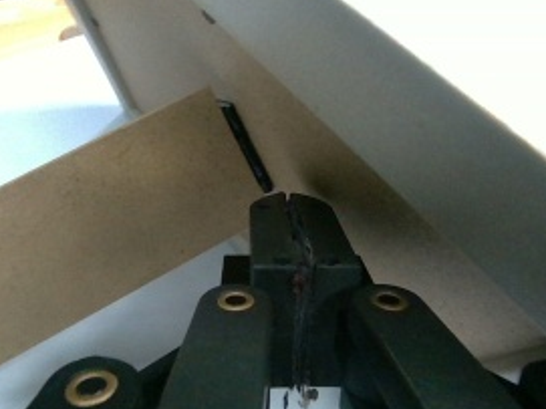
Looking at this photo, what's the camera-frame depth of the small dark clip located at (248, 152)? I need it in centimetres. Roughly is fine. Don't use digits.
Seventeen centimetres
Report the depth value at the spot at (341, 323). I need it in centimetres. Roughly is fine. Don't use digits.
Eight centimetres
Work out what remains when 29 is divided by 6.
A remainder of 5
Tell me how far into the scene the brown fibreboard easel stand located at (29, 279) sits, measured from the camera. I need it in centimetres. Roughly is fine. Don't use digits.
Fifteen centimetres
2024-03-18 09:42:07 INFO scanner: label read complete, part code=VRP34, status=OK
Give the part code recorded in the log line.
The part code recorded is VRP34.
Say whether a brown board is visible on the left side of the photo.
Yes, there is a brown board on the left side.
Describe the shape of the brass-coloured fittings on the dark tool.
Round, like rings
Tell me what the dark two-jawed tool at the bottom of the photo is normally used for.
Gripping and picking up objects
